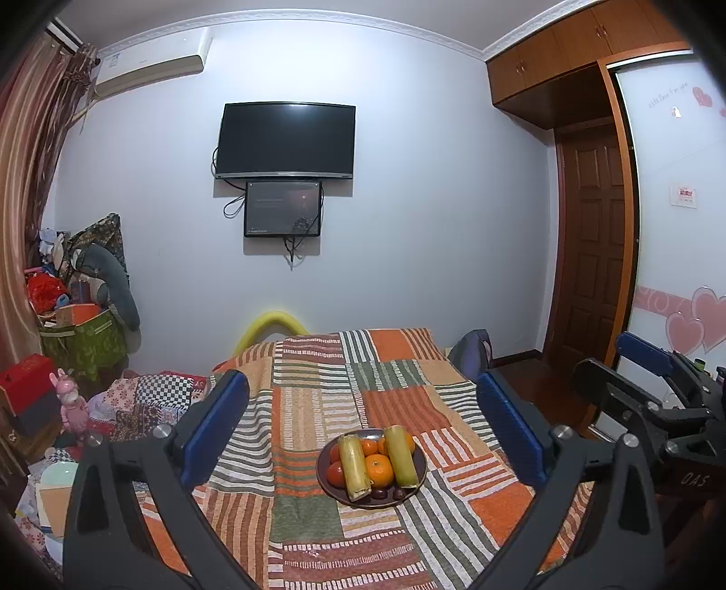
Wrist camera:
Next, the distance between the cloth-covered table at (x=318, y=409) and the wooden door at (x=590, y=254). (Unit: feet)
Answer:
6.9
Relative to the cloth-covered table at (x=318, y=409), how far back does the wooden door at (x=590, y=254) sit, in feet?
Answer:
3.2
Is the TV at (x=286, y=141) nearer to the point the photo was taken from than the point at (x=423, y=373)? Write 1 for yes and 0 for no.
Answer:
0
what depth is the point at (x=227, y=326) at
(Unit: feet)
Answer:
4.6
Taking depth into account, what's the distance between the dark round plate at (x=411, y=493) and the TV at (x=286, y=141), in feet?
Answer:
4.9
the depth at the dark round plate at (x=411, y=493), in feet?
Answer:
1.2
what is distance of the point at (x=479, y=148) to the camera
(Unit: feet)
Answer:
5.2
